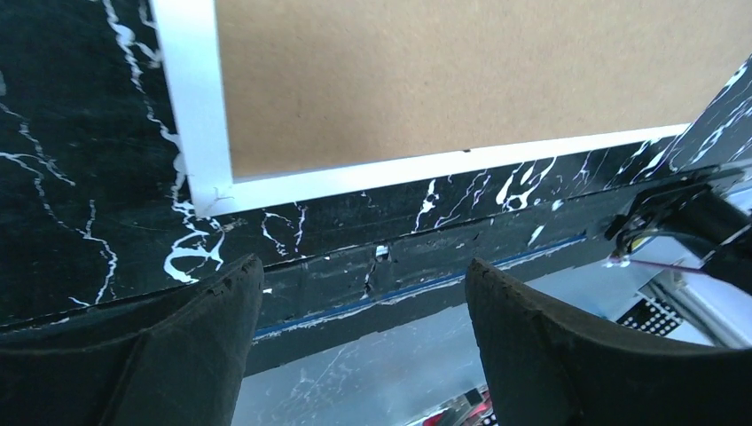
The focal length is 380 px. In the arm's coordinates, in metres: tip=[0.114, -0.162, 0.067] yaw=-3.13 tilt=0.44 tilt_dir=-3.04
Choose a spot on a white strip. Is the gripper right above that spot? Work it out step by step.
White strip: pixel (343, 182)
Spot straight below the gripper: (323, 191)
Offset right in the picture ≈ 0.010 m
Offset up in the picture ≈ 0.002 m
Picture right, in the arm's axes = (cos(yaw), sin(yaw)) = (cos(-3.13), sin(-3.13)) = (-1.000, -0.012)
Picture up, in the arm's axes = (-sin(yaw), cos(yaw)) = (0.012, -1.000)
Move = offset right × picture right + offset up × picture up = 0.010 × (-1.000, -0.012) + 0.002 × (0.012, -1.000) = (-0.010, -0.002) m
New position = tip + move = (0.114, -0.162) + (-0.010, -0.002) = (0.104, -0.164) m
Distance to move = √((-0.010)² + (-0.002)²) = 0.010 m
Lined up (within 0.02 m)? 0.010 < 0.02, so yes
